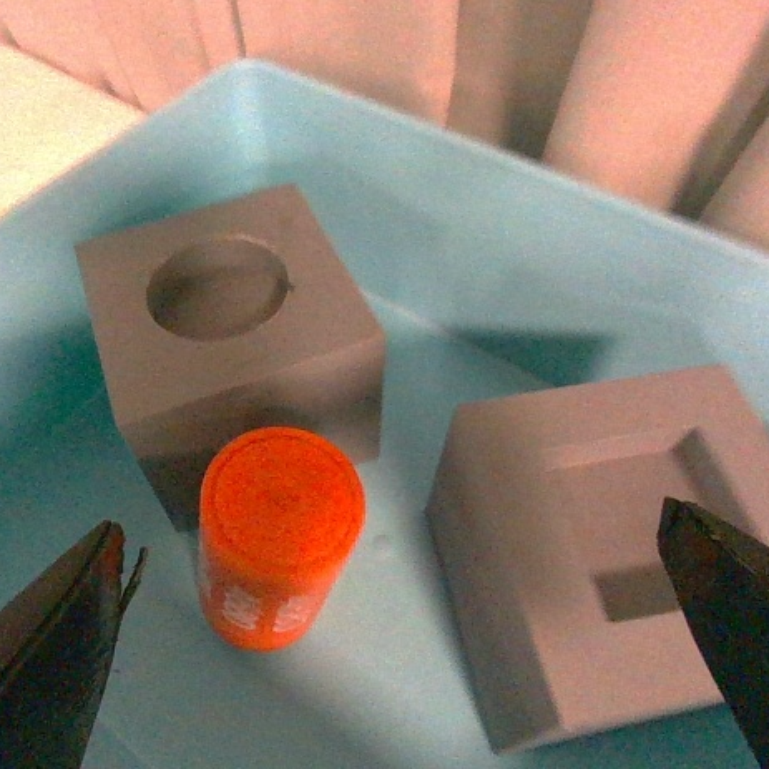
Input: Before approaching the orange cylinder @ (281, 535), how far must I move horizontally and vertically to be lined up in metres?
Output: Left by 0.016 metres, then down by 0.050 metres.
Input: Test item: indicate whether the blue box @ (479, 190) is located left or right of the gripper.
Output: Right.
Input: What's the forward offset of the blue box @ (479, 190) from the fingertips along the tool axis in metres?
Output: Around 0.186 metres.
Input: how far forward must the claw go to be level with the orange cylinder @ (281, 535)
Use metres.
Output: Around 0.051 metres.
